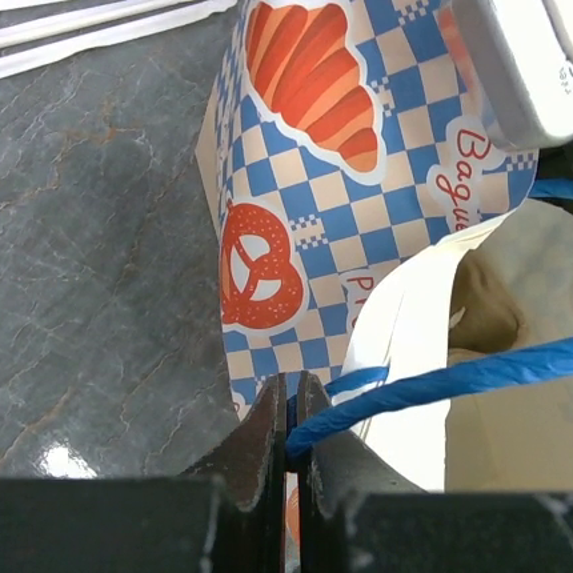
Is the white straw at pixel <71, 20> located at the right of the gripper, in this picture?
Nope
